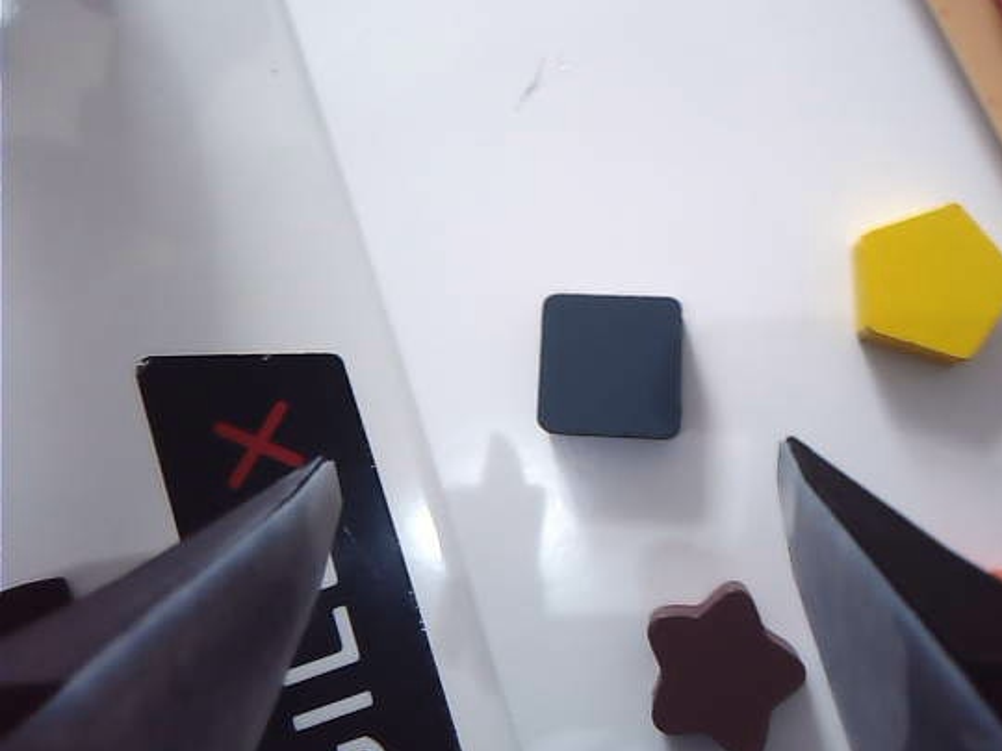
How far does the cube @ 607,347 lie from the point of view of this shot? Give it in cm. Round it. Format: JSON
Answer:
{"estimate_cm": 19}
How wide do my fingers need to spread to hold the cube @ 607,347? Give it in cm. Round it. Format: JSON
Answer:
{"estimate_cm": 3}
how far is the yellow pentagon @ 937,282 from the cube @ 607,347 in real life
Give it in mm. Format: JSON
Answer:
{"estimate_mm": 74}
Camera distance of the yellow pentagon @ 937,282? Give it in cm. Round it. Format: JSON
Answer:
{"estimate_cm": 19}
